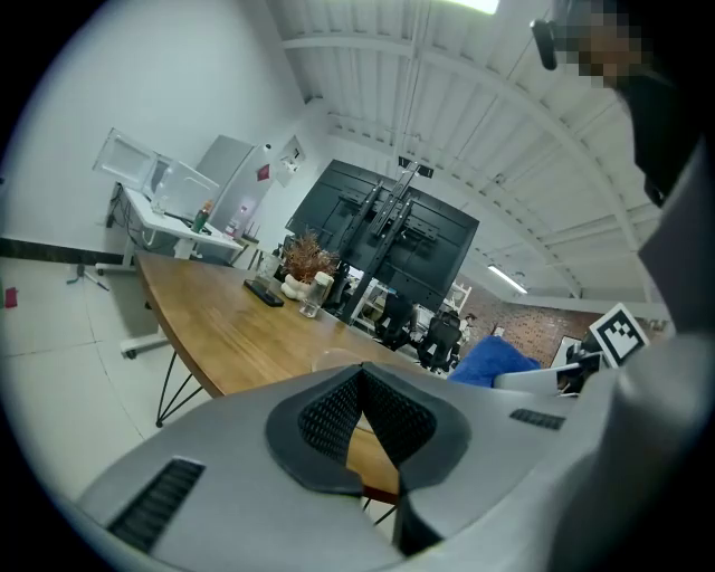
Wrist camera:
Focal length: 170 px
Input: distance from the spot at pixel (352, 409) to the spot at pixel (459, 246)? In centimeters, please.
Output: About 113.3 centimeters
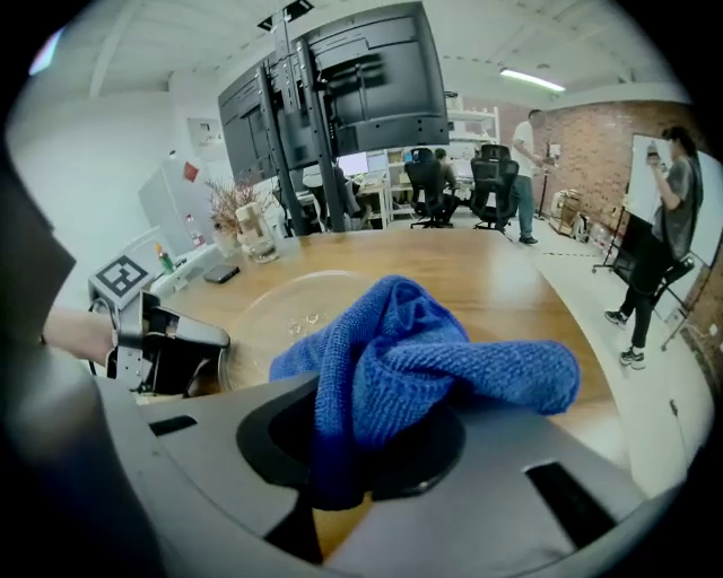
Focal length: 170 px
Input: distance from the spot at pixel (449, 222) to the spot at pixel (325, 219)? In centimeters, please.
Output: About 181.4 centimeters
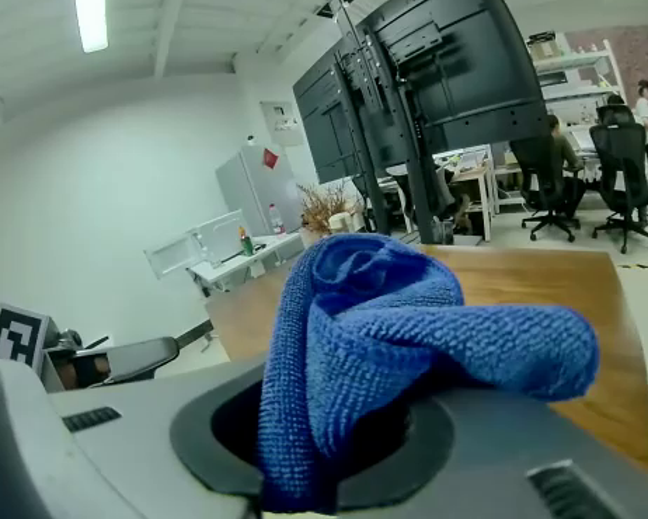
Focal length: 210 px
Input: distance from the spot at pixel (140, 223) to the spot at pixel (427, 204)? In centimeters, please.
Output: About 224.8 centimeters
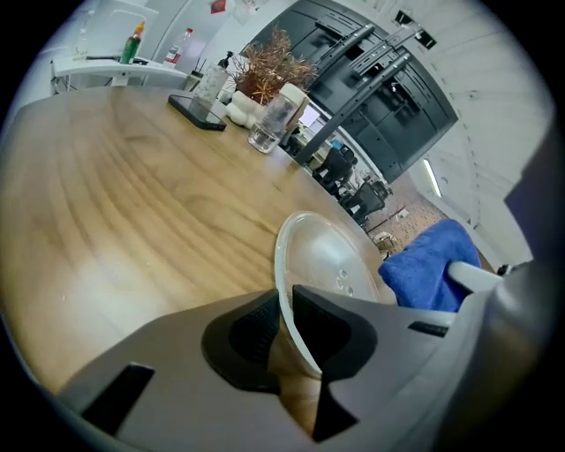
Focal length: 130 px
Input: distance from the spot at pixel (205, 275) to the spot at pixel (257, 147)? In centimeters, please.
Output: About 29.6 centimeters
